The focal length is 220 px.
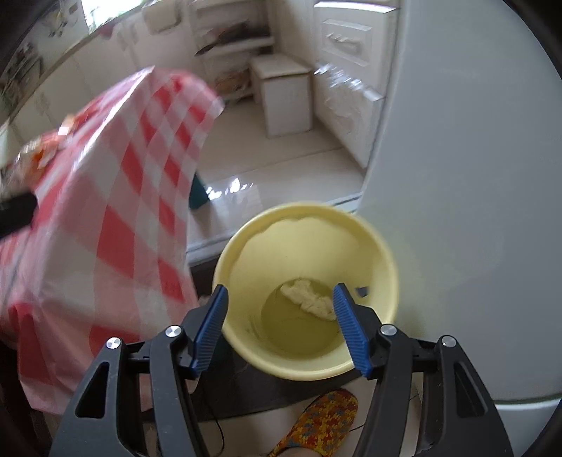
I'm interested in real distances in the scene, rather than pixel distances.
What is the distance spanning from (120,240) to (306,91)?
0.760 m

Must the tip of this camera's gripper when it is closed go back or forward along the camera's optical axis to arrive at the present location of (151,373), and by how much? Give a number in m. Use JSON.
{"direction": "back", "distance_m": 0.082}

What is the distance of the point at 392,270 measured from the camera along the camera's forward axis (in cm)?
23.5

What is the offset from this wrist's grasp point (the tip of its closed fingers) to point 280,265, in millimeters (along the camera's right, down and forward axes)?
(-3, 17, 260)

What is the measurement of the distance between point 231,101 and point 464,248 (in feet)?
3.860

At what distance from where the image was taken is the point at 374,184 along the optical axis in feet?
0.995

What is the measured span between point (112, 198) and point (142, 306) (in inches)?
4.74

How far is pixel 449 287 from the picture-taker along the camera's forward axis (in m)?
0.196

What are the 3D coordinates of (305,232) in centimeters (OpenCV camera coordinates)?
(3.5, -0.5, 31.6)

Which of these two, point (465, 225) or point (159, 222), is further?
point (159, 222)

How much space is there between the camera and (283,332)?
1.311ft

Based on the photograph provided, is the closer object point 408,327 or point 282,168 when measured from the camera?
point 408,327

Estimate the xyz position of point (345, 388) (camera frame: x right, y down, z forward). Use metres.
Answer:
(0.139, 0.331, 0.366)

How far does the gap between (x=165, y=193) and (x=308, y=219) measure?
245 mm

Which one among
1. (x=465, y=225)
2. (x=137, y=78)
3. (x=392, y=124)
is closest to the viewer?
(x=465, y=225)

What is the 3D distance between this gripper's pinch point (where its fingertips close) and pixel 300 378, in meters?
0.131

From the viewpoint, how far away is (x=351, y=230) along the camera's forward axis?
280mm

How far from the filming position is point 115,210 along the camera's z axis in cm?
17.8

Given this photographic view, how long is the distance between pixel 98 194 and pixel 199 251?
1.415ft

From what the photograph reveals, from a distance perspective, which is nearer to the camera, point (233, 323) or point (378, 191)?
point (233, 323)

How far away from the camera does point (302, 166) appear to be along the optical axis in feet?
2.293

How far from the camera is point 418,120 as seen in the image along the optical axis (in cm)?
16.8

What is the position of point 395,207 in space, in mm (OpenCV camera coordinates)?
(160, -41, 270)

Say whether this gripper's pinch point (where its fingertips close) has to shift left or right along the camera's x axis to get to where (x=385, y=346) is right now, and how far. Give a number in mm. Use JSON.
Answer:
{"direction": "right", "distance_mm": 38}

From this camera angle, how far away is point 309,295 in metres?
0.406

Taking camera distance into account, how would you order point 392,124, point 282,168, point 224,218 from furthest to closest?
point 282,168, point 224,218, point 392,124

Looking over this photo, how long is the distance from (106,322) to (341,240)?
0.293 meters
